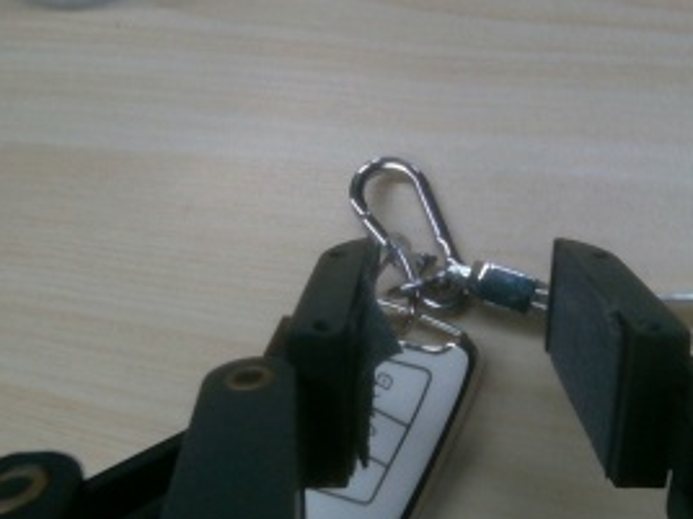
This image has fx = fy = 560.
Between the point at (565, 89) and the point at (205, 213), the more distant from the lens is the point at (205, 213).
Seen from the camera, the point at (678, 127) lies at a depth of 13.7 cm.
In camera coordinates, the point at (60, 331) has a depth of 19.2 cm.
The point at (616, 512) has a depth from the camera of 12.5 cm.
The point at (433, 89) lies at roughly 16.3 cm from the camera.
The point at (492, 393) sits 14.0 cm from the camera.
Between the point at (616, 512) and the point at (678, 127), the distance is 9.7 cm.
